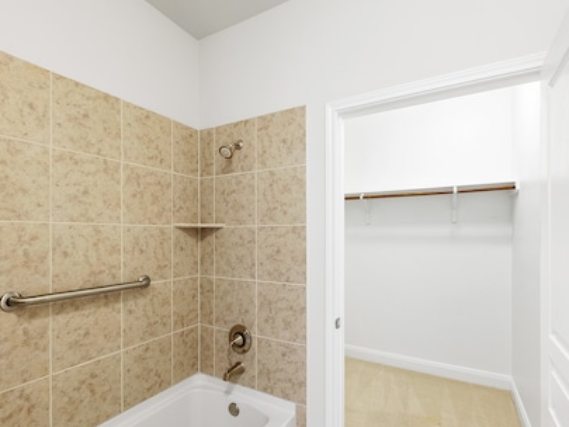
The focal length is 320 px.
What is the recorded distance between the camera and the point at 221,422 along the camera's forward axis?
5.49 feet

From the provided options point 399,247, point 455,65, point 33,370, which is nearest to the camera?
point 33,370

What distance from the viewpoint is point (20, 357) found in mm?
1085

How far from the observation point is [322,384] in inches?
59.1

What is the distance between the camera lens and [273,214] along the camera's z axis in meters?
1.69

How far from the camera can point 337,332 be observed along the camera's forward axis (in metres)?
1.54

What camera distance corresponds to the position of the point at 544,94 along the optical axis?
1.15 meters

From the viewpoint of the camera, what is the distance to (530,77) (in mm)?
1263

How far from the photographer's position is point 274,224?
5.52 feet

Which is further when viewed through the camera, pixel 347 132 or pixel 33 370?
pixel 347 132

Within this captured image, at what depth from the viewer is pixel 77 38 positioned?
4.52ft

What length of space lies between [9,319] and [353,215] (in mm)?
2696

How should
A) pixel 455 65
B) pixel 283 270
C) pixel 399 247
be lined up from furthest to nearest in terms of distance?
pixel 399 247, pixel 283 270, pixel 455 65

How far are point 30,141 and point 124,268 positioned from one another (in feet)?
2.15

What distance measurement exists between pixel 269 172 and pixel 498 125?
6.51 feet

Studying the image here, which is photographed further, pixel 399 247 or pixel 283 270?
pixel 399 247

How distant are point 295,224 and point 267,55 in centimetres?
94

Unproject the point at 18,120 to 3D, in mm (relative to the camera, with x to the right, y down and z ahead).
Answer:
(-998, -345, 1149)

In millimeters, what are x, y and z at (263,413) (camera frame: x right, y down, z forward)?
(-115, 1045, 1572)

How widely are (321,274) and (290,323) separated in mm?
311

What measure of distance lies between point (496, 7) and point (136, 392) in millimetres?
2272

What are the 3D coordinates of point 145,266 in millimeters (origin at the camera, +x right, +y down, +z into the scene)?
(-724, 277, 1575)

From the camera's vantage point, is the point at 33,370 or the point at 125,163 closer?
the point at 33,370
